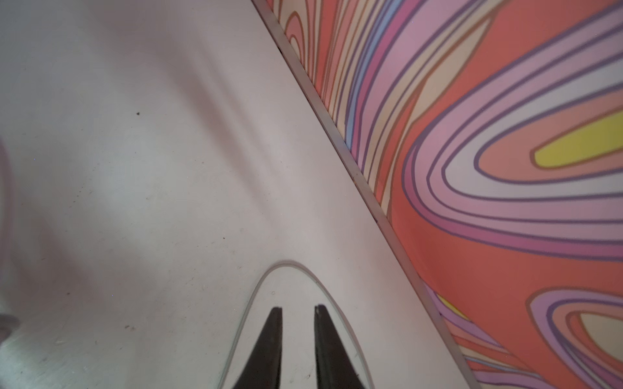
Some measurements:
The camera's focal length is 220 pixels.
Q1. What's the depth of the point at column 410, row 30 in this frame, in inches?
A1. 8.8 inches.

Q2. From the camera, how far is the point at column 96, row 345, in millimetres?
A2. 189 millimetres.

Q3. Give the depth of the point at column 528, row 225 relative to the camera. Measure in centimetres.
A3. 22.7 centimetres.

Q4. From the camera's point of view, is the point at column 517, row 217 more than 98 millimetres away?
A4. Yes.

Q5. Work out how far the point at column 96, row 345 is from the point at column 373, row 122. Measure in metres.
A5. 0.373 metres.

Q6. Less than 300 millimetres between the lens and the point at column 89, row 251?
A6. Yes.

